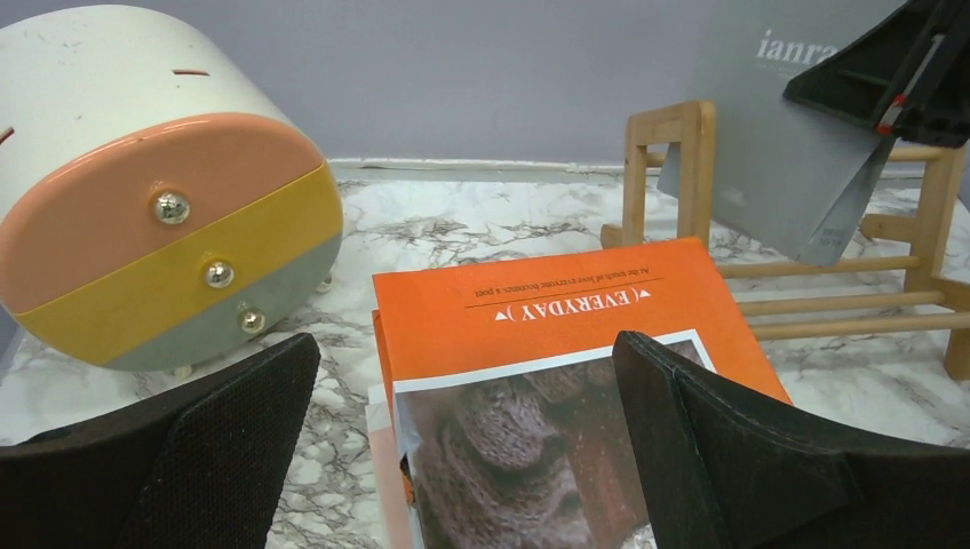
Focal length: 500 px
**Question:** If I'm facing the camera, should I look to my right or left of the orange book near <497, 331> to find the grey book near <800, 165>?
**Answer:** left

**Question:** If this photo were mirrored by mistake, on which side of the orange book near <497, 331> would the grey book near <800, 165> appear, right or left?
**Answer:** left

